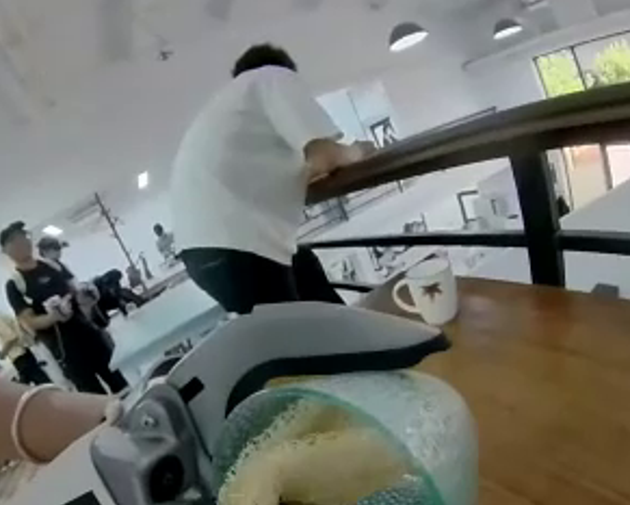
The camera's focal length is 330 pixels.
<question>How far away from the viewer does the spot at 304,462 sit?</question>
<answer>about 8.6 cm</answer>
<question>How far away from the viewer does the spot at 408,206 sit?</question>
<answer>about 479.5 cm</answer>
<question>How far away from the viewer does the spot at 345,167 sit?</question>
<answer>about 95.7 cm</answer>
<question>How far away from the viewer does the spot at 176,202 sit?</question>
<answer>about 91.8 cm</answer>
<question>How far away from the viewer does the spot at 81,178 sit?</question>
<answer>about 325.5 cm</answer>
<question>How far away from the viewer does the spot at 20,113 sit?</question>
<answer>about 268.5 cm</answer>
